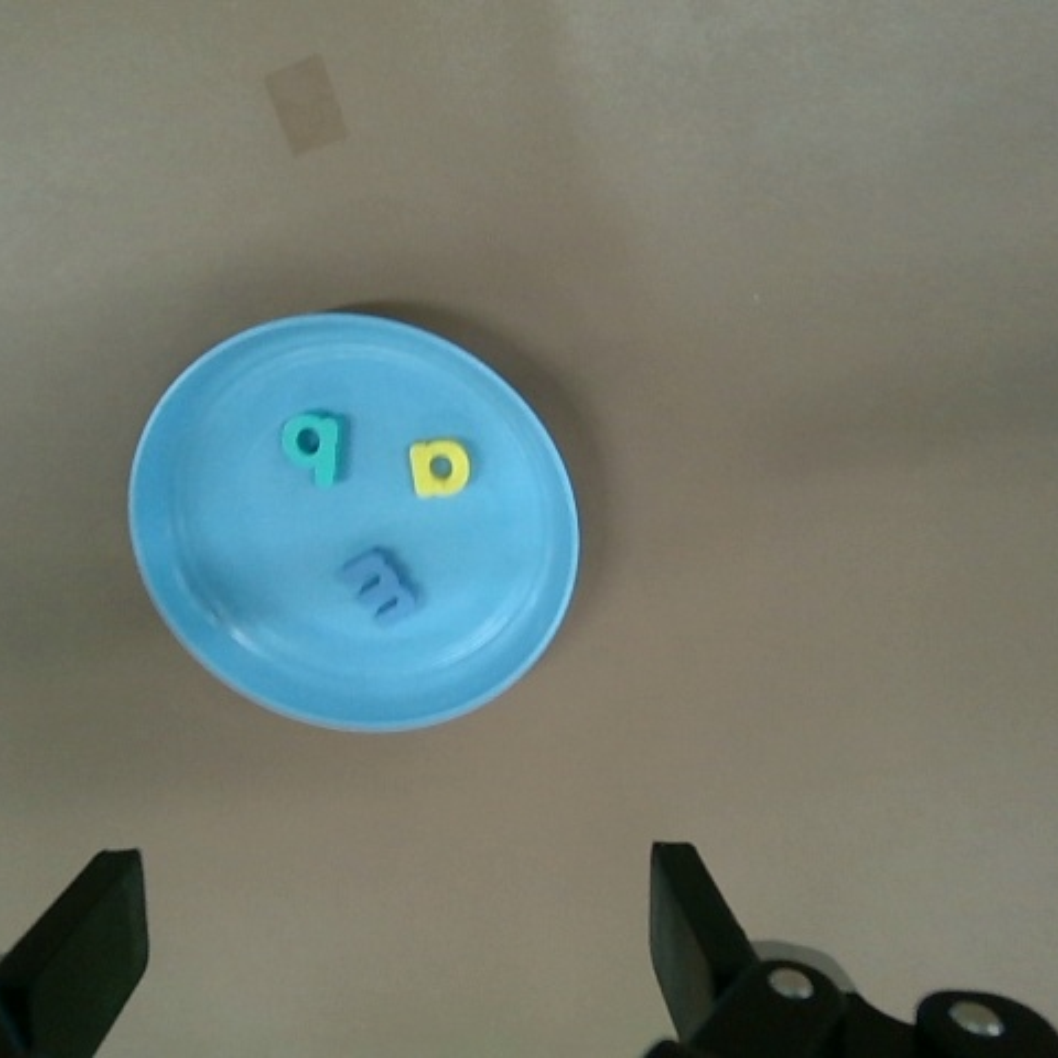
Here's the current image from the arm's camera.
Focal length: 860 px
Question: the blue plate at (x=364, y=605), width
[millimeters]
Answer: About 196 millimeters

